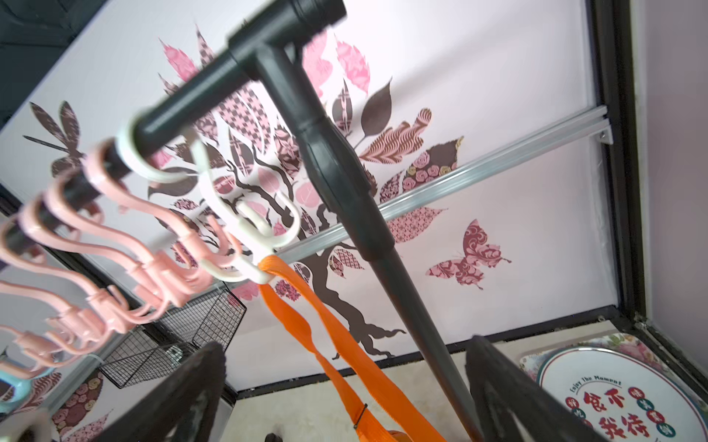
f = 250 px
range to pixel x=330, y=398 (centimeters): 71.8
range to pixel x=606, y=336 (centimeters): 51.7
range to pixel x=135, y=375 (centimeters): 71.1
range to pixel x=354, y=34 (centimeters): 40.6
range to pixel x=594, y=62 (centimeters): 38.7
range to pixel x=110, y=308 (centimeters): 21.2
